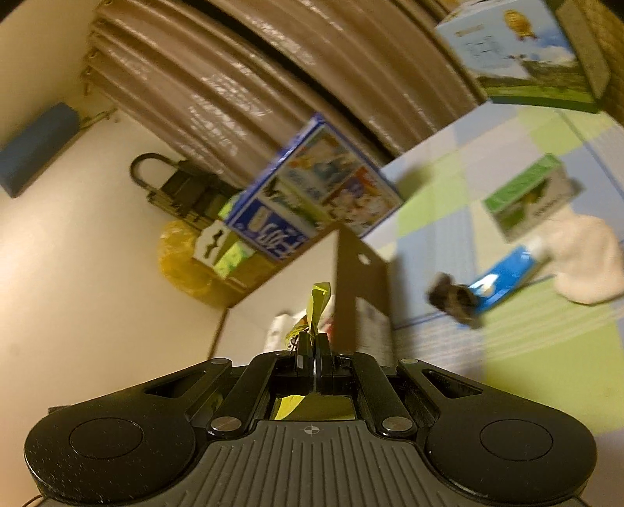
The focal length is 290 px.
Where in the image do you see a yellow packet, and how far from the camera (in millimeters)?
[318,308], 127 millimeters

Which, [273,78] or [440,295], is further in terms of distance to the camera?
[273,78]

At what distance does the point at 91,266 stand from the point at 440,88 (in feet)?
7.168

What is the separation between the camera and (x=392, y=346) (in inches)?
13.99

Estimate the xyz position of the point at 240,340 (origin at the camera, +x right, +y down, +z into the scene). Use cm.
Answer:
(-15.3, 15.2, 60.0)

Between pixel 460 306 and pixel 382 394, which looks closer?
pixel 382 394

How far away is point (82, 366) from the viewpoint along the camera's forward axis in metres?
1.181

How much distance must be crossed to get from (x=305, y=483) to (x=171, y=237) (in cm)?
185.7

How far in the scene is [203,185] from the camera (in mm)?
2004

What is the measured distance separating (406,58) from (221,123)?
117.5 cm

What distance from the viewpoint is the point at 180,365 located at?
1.624 m

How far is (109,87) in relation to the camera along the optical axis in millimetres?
1451

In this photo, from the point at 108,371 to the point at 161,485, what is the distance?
1.768 meters

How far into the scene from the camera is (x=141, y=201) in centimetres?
172.9

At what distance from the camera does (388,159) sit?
1.584m

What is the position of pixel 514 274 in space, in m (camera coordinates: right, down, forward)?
(0.217, 0.005, 0.257)

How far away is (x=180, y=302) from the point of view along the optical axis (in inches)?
68.09
